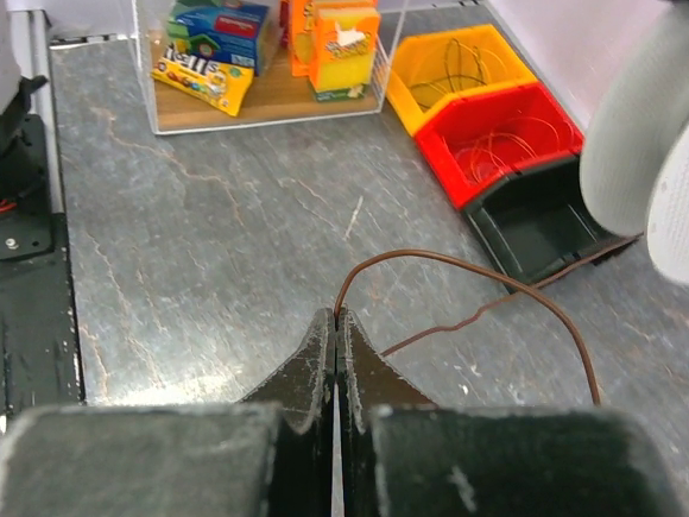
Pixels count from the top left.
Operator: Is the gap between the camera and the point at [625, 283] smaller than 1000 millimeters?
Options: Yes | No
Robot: Yes
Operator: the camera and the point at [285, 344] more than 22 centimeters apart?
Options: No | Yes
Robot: Yes
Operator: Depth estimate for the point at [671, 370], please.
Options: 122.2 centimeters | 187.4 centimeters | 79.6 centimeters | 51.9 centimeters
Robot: 51.9 centimeters
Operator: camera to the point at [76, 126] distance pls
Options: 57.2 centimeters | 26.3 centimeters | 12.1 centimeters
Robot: 57.2 centimeters
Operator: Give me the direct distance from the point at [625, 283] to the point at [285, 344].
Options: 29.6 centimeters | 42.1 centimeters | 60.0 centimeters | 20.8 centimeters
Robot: 42.1 centimeters
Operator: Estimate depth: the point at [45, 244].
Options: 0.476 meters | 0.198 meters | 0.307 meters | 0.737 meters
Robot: 0.476 meters
